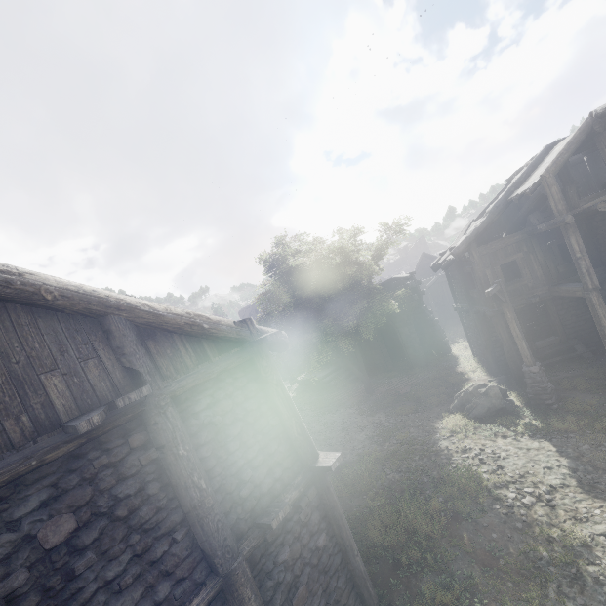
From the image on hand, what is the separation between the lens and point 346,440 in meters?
14.4

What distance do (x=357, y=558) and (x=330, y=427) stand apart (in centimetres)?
971

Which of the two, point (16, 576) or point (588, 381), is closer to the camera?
point (16, 576)

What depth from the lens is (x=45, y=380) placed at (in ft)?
13.5

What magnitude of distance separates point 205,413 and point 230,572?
2351 mm

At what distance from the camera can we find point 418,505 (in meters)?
8.62

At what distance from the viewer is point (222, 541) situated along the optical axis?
15.8ft

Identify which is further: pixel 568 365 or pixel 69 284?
pixel 568 365

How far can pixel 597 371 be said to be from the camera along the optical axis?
1332 centimetres

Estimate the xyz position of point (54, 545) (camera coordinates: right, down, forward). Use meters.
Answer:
(-2.87, 2.81, 3.62)

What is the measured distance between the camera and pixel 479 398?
12.8 m

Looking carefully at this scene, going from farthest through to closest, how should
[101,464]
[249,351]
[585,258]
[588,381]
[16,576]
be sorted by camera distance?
[588,381] > [585,258] > [249,351] > [101,464] > [16,576]

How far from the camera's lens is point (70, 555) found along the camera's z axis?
3.73 meters

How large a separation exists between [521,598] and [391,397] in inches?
450

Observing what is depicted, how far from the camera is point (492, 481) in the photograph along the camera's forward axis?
8.79 metres

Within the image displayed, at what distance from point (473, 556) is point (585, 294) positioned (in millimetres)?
9929

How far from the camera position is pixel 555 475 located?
28.0ft

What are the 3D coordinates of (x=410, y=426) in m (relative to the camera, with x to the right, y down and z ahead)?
(4.74, 5.48, 13.74)

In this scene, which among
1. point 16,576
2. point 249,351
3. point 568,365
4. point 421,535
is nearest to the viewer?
point 16,576

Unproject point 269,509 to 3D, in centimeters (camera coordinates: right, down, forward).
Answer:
(-59, 370, 557)

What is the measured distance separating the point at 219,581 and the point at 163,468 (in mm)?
1843

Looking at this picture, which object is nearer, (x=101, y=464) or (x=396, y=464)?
(x=101, y=464)

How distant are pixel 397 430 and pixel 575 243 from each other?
9.98 metres
